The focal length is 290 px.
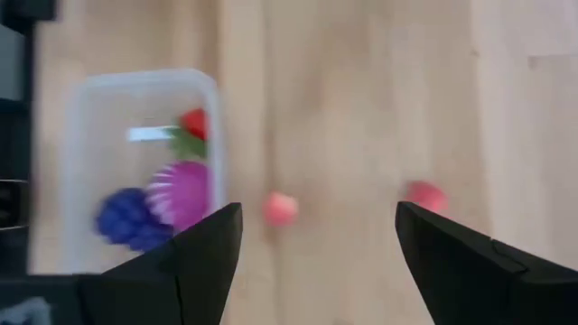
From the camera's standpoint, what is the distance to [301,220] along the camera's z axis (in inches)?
10.32

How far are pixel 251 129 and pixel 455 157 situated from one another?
0.186 m

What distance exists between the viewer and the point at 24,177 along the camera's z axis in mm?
274

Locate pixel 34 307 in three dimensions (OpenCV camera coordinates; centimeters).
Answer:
(-3.2, 1.8, 3.6)

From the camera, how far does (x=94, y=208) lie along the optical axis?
27.2 cm

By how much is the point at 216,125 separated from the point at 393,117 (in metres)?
0.163

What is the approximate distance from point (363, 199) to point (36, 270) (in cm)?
30.9

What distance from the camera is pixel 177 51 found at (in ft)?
0.920

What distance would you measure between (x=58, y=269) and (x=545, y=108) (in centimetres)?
46.8

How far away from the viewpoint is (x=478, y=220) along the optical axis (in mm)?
255

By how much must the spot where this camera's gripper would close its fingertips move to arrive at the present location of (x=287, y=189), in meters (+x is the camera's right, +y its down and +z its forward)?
(-0.013, 0.004, 0.156)

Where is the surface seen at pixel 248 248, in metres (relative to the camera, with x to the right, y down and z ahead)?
(-0.038, 0.076, 0.262)

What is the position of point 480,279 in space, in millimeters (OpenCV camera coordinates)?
(42, 26, 65)

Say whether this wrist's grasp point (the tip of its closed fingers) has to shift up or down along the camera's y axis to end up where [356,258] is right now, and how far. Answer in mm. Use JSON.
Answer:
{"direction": "down", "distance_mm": 65}

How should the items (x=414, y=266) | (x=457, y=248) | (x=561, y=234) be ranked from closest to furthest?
(x=457, y=248)
(x=414, y=266)
(x=561, y=234)

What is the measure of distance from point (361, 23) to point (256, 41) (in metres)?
0.100

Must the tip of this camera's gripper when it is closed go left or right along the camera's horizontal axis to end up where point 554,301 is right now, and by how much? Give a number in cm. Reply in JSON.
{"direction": "right", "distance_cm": 3.4}

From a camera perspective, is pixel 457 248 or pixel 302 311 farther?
pixel 302 311

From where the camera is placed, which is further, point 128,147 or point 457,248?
point 128,147

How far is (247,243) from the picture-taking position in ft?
0.861

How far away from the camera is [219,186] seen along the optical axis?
254 mm

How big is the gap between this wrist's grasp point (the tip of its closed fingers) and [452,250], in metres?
0.047

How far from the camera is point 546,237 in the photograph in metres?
0.251

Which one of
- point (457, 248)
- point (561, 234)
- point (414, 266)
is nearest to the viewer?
point (457, 248)

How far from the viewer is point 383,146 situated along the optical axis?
26.4cm

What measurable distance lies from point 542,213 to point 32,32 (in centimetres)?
50.9
